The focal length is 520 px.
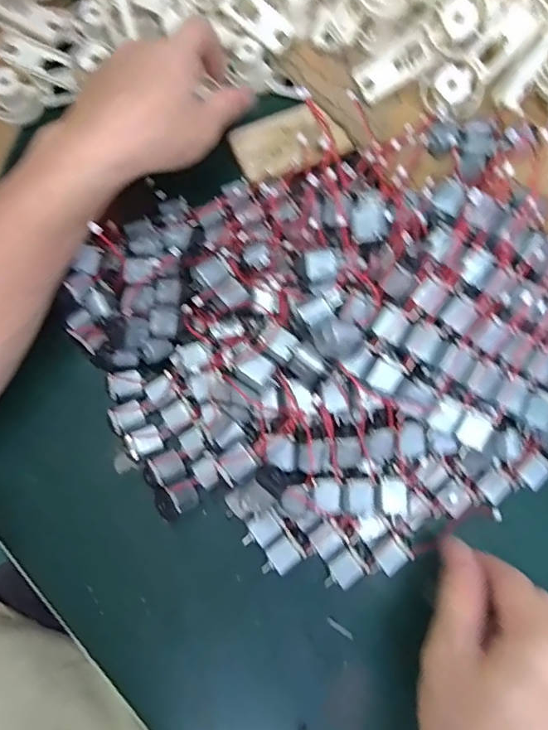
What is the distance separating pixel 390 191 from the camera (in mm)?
296

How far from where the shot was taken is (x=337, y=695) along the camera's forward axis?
12.15 inches

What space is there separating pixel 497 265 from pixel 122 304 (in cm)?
22.6

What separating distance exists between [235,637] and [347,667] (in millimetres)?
69

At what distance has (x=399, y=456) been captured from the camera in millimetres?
308

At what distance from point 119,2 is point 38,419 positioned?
12.31 inches

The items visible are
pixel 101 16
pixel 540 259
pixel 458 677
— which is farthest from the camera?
pixel 101 16

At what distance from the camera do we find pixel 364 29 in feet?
1.213

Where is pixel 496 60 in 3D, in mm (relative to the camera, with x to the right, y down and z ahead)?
(154, -211, 342)

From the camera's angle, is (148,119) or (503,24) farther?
(503,24)

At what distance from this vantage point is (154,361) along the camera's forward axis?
33.9 cm

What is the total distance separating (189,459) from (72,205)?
0.164 m

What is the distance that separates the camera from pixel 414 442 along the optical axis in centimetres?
30.8

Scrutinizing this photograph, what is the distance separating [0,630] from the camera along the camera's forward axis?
14.31 inches

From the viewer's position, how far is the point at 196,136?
31.5cm

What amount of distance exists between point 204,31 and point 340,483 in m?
0.298

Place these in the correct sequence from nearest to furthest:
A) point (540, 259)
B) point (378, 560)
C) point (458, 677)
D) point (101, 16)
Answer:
1. point (458, 677)
2. point (540, 259)
3. point (378, 560)
4. point (101, 16)

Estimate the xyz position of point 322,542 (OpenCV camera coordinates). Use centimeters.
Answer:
(3.0, 10.6, 31.3)

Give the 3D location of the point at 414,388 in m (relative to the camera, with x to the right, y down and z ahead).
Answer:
(0.077, 0.012, 0.281)

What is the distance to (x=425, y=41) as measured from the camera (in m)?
0.341

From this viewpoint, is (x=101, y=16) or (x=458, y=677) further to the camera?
(x=101, y=16)

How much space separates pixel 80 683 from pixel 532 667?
0.313 metres

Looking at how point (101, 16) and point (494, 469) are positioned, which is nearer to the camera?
point (494, 469)
